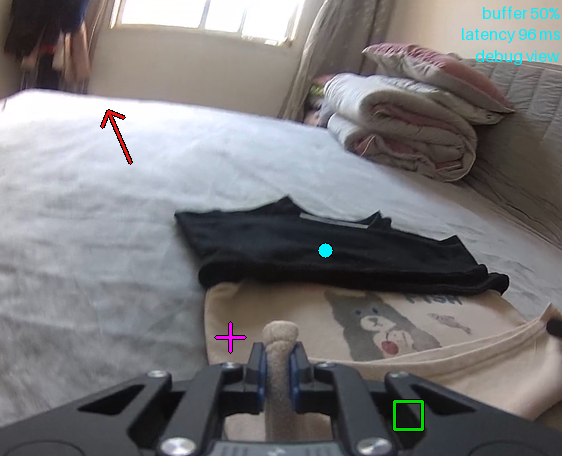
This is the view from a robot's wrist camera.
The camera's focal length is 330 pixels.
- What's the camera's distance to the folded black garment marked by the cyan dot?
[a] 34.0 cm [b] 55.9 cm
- a
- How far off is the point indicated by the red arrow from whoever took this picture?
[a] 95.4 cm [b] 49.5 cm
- a
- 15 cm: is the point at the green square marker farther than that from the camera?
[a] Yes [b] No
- b
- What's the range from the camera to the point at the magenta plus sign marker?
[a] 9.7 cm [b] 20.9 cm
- b
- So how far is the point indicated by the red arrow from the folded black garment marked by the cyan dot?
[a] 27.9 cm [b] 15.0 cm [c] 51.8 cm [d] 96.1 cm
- d
